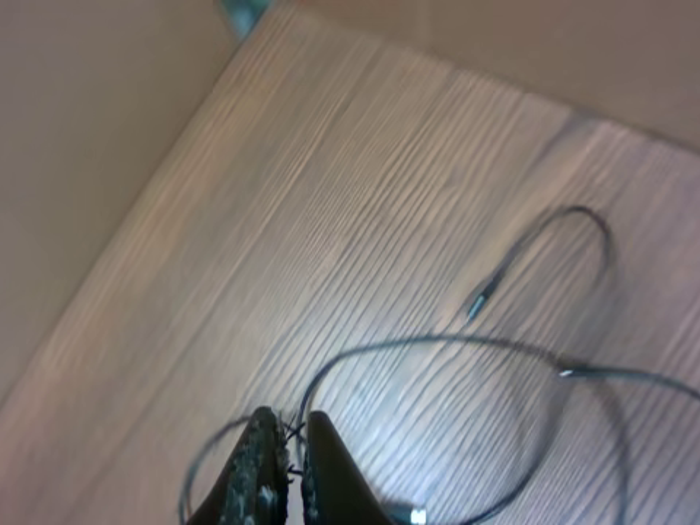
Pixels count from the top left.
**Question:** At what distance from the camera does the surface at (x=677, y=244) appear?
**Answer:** The range from the camera to the surface at (x=677, y=244) is 0.426 meters.

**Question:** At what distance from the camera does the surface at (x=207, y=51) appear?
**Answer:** The range from the camera to the surface at (x=207, y=51) is 0.545 meters.

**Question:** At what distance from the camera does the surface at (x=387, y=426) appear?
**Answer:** The range from the camera to the surface at (x=387, y=426) is 0.437 meters.

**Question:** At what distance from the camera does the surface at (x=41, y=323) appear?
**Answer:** The range from the camera to the surface at (x=41, y=323) is 0.527 meters.

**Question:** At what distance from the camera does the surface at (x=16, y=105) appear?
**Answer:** The range from the camera to the surface at (x=16, y=105) is 0.388 meters.

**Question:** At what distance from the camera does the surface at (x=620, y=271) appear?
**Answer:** The range from the camera to the surface at (x=620, y=271) is 0.430 meters.

